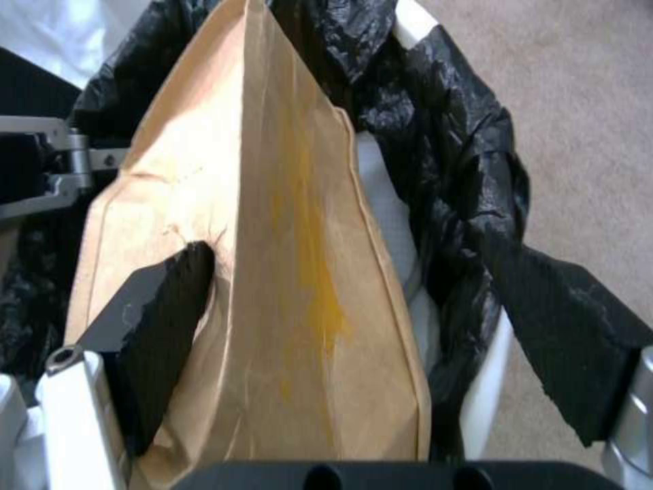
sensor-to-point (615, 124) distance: 72.4 cm
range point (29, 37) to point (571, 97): 98.4 cm
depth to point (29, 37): 36.4 cm
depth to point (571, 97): 76.4 cm
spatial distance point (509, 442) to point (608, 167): 49.9 cm
